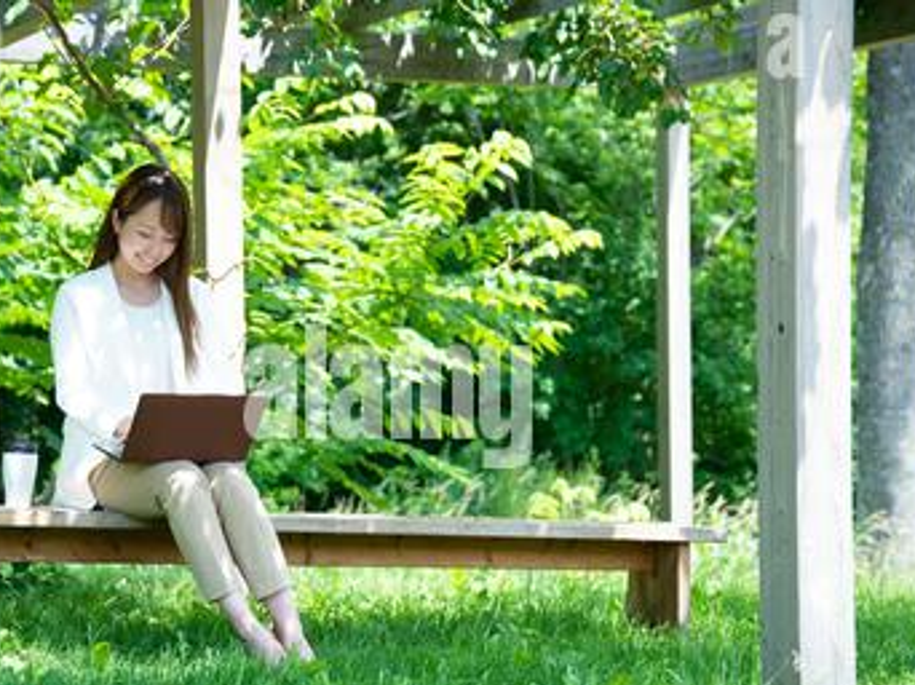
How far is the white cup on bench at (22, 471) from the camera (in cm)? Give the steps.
Opposite edges: (19, 434), (19, 508)
Actual size ≈ 20.6 cm
Size in pixels = 508 − 434 = 74 px
Focal length ≈ 2090 px
Depth = focal length × actual size ÷ size in pixels = 2090 × 20.6 ÷ 74 = 581.8 cm
